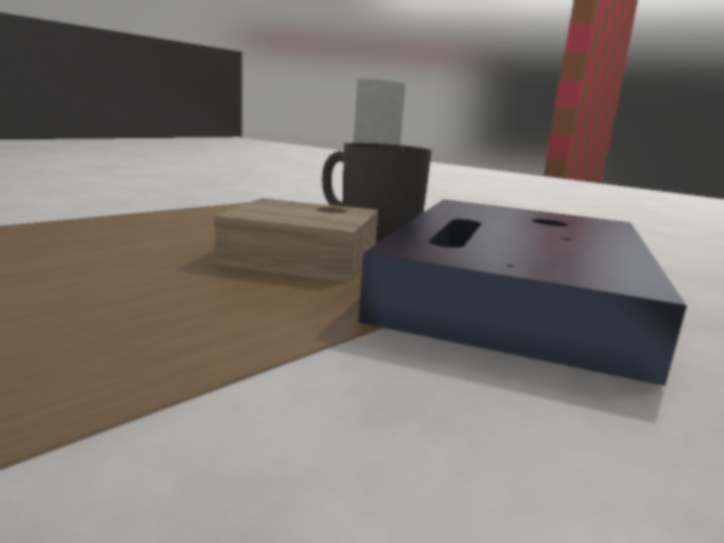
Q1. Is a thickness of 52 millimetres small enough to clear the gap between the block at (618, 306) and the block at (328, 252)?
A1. no

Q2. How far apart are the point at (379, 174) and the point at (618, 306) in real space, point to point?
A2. ~229 millimetres

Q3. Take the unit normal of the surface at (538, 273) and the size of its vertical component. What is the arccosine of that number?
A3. ~1 degree

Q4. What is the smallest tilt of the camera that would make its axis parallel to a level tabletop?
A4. ~17 degrees

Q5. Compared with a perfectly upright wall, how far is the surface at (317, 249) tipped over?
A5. ~0 degrees

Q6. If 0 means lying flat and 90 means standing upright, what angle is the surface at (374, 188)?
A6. ~88 degrees

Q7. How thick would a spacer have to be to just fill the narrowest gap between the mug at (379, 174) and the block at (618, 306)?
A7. ~14 millimetres

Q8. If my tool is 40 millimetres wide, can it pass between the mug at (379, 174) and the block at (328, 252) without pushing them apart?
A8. no

